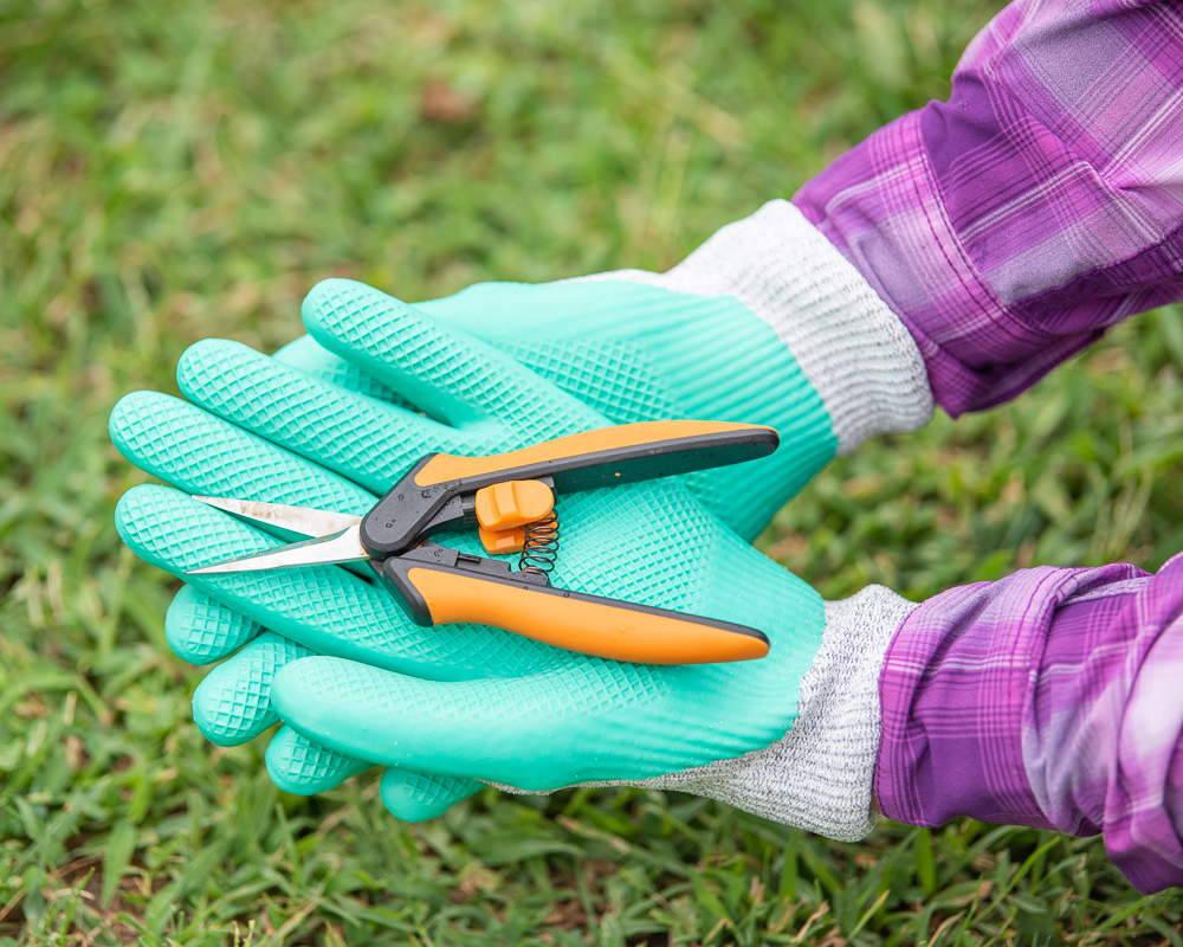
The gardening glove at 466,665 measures 12 centimetres across.
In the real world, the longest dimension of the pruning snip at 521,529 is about 16 centimetres.
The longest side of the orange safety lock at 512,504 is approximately 2 centimetres.
